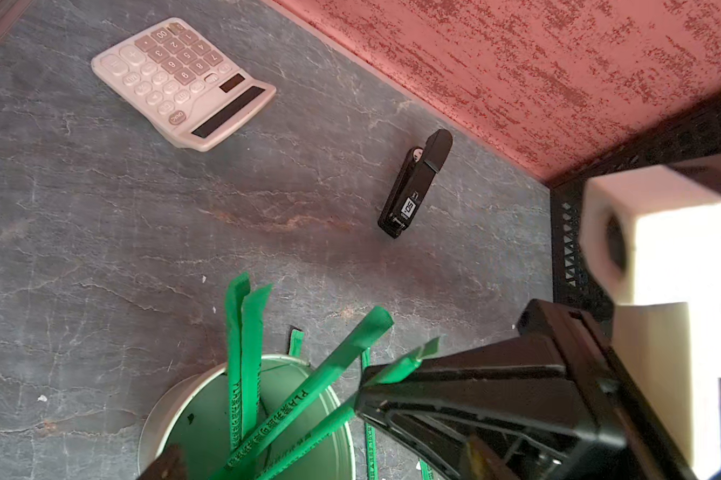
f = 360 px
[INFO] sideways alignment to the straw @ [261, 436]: 3.7 cm to the left
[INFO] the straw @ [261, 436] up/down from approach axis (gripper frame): 9.8 cm down
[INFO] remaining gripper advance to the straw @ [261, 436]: 8.3 cm
